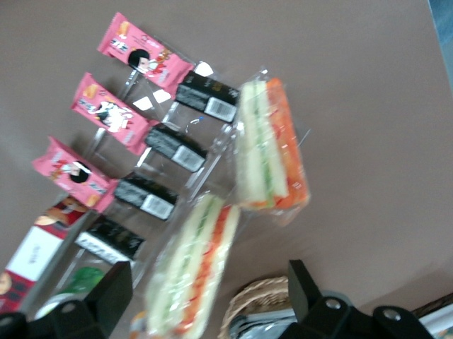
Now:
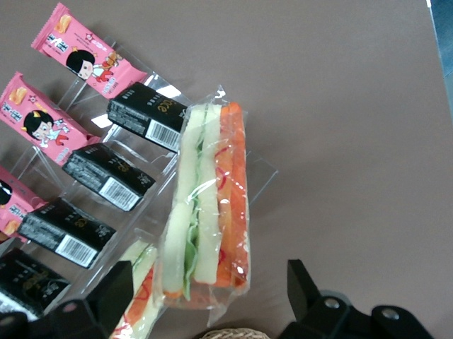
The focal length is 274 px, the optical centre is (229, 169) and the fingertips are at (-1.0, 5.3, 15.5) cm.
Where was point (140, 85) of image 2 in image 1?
[193, 73]
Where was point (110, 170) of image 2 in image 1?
[181, 140]
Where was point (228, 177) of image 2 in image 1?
[283, 130]
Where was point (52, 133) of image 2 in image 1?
[119, 120]
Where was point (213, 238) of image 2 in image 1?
[280, 169]
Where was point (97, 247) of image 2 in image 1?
[172, 203]
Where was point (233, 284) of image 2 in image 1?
[298, 199]
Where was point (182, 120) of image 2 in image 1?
[231, 96]
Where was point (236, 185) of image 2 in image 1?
[289, 135]
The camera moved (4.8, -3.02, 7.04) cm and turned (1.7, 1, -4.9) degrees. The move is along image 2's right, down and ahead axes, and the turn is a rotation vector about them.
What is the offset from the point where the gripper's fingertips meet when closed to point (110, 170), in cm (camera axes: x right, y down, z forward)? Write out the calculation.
Same point in image 1: (181, 140)
Lens distortion: small
Without the rotation = (181, 140) rotated by (-1.7, -1, 4.9) degrees = (179, 144)
Disparity in x = 179 - 110 = 69 px
Pixels from centre = 179 - 229 = -50 px
Depth = (focal length × move right - pixels from centre × move ahead) / disparity = (274 × 4.8 - (-50) × 7.04) / 69 = (1315.2 - (-352)) / 69 = 1667.2 / 69 = 24.2 cm
Right of the camera = (x - centre x) × depth / focal length = (110 - 229) × 24.2 / 274 = -10.5 cm
Down from the camera = (y - centre y) × depth / focal length = (170 - 169) × 24.2 / 274 = 0.1 cm
Offset = (right, down, depth) - fingertips = (-10.5, 0.1, 24.2) - (-1.0, 5.3, 15.5) = (-9.5, -5.2, 8.7) cm
Between the fingers? no
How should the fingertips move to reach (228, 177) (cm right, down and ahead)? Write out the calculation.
Same point in image 1: (283, 130)
Lens distortion: small
Without the rotation = (283, 130) rotated by (-1.7, -1, 4.9) degrees = (281, 143)
Disparity in x = 281 - 228 = 53 px
Pixels from centre = 281 - 229 = 52 px
Depth = (focal length × move right - pixels from centre × move ahead) / disparity = (274 × 4.8 - 52 × 7.04) / 53 = (1315.2 - 366.08) / 53 = 949.12 / 53 = 17.9 cm
Right of the camera = (x - centre x) × depth / focal length = (228 - 229) × 17.9 / 274 = -0.1 cm
Down from the camera = (y - centre y) × depth / focal length = (177 - 169) × 17.9 / 274 = 0.5 cm
Offset = (right, down, depth) - fingertips = (-0.1, 0.5, 17.9) - (-1.0, 5.3, 15.5) = (0.9, -4.8, 2.4) cm
Between the fingers? no
